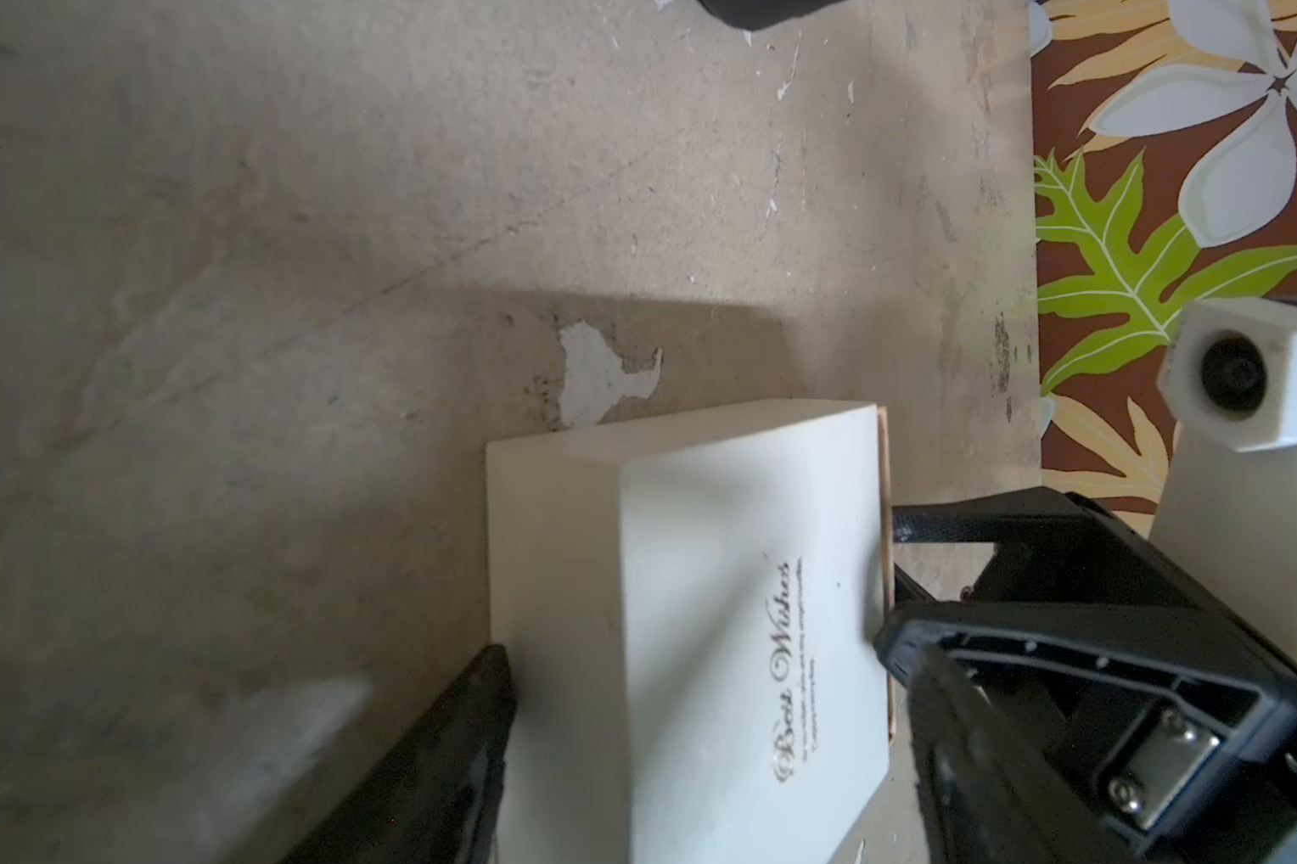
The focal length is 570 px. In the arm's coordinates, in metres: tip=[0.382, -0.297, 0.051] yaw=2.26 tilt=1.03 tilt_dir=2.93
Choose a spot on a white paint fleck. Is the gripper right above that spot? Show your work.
White paint fleck: at (598, 384)
Where the gripper would land: (718, 679)
Offset right in the picture ≈ 0.003 m
Offset up in the picture ≈ 0.046 m
Picture right, in the arm's axes = (cos(yaw), sin(yaw)) = (cos(2.26), sin(2.26)) = (-0.636, 0.772)
Picture up, in the arm's axes = (-sin(yaw), cos(yaw)) = (-0.772, -0.636)
Move = offset right · picture right + offset up · picture up = 0.003 · (-0.636, 0.772) + 0.046 · (-0.772, -0.636) = (-0.037, -0.027) m
Goal = tip + move = (0.382, -0.297) + (-0.037, -0.027) = (0.345, -0.324) m
Length of the move = √((-0.037)² + (-0.027)²) = 0.046 m
Lined up (within 0.02 m)? 0.046 ≥ 0.02, so no
